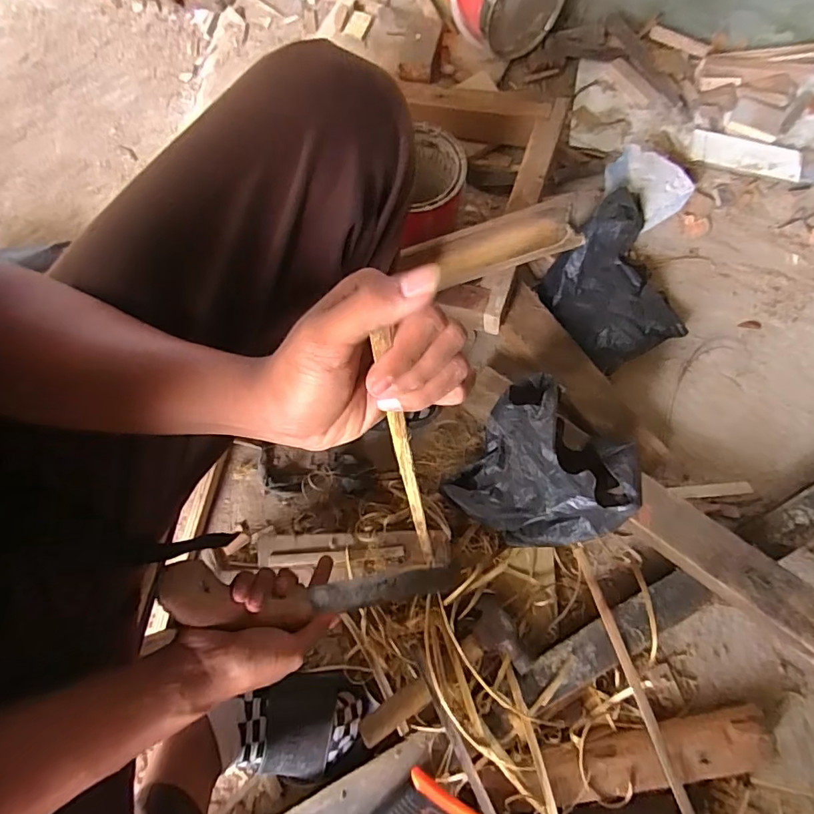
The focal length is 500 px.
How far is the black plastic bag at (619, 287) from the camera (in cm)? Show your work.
Opposite edges: (604, 195), (678, 338)
True span parallel to the image plane ≈ 24.0 cm
Span in pixels = √((678 − 604)² + (338 − 195)²) = 161 px
Distance from the camera = focal length × true span ÷ span in pixels = 500 × 24.0 ÷ 161 = 74.5 cm
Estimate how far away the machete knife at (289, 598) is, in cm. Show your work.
Opposite edges: (159, 579), (454, 587)
True span parallel to the image plane ≈ 28.9 cm
Span in pixels = √((454 − 159)² + (587 − 579)²) = 295 px
Distance from the camera = focal length × true span ÷ span in pixels = 500 × 28.9 ÷ 295 = 49.0 cm
